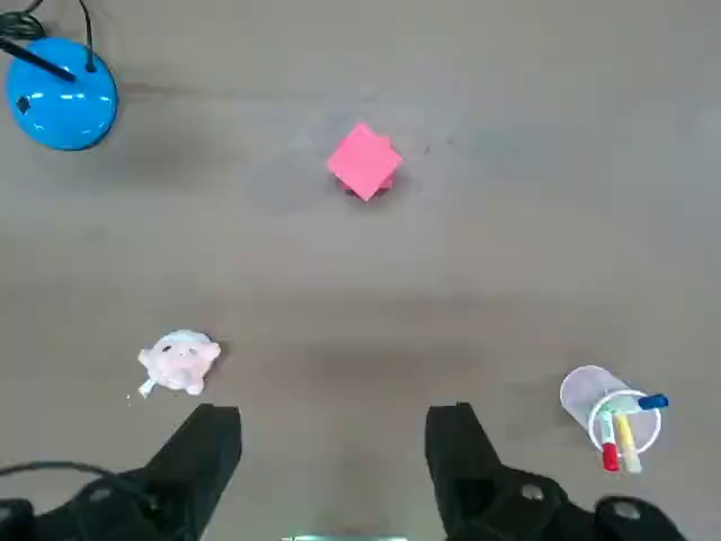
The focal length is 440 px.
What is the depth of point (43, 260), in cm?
60.6
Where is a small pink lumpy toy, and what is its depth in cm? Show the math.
Location: (178, 362)
Endpoints: (141, 364), (214, 361)
Apparent span = √((214 − 141)² + (364 − 361)²) = 73 px
Real span ≈ 9.7 cm
Distance from the camera = focal length × real span / apparent span = 440 × 9.7 / 73 = 58.5 cm
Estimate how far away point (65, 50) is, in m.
0.546
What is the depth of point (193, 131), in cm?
58.1
